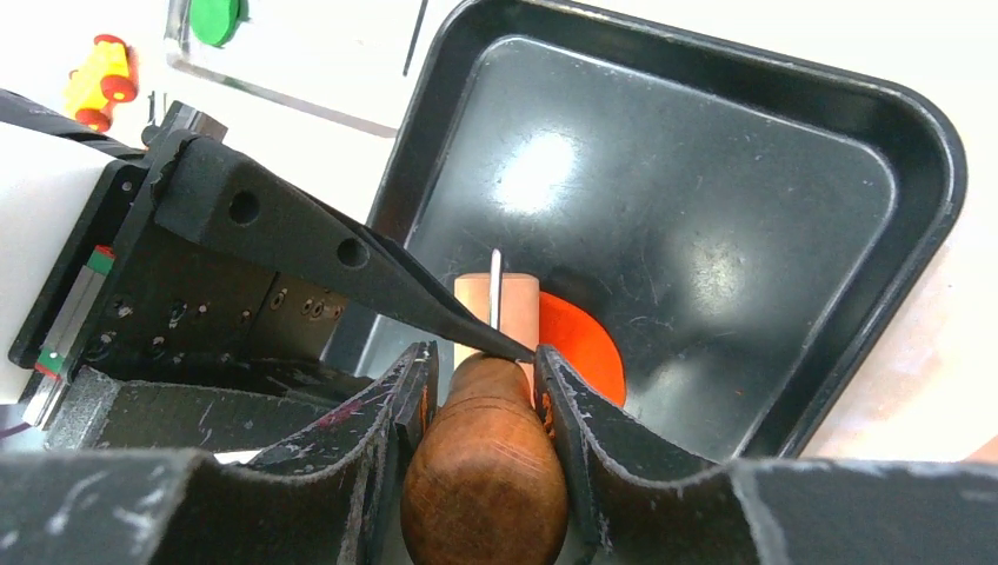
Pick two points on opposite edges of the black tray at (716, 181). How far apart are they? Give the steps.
True span ≈ 24.4 cm
Opposite edges: (441, 31), (883, 328)
Span in the image = √((883 − 441)² + (328 − 31)²) = 533 px
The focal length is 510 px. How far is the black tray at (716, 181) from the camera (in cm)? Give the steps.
Depth = focal length × true span ÷ span in the image = 510 × 24.4 ÷ 533 = 23.3 cm
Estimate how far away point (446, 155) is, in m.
0.301
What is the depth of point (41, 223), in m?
0.103
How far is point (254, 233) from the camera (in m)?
0.117
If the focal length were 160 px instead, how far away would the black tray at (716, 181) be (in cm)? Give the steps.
Depth = focal length × true span ÷ span in the image = 160 × 24.4 ÷ 533 = 7.3 cm
